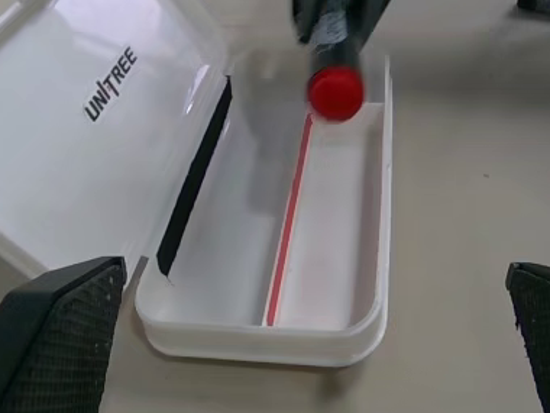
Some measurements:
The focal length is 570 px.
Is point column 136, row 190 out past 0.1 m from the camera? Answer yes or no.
yes
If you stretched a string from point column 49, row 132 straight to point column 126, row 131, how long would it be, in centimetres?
roughly 4 cm
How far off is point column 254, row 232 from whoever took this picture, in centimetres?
Close to 24 cm.
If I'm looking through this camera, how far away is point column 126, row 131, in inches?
Approximately 10 in.
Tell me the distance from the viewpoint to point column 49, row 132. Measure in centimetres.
Roughly 22 cm.
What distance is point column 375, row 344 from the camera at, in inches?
That's 8 in.
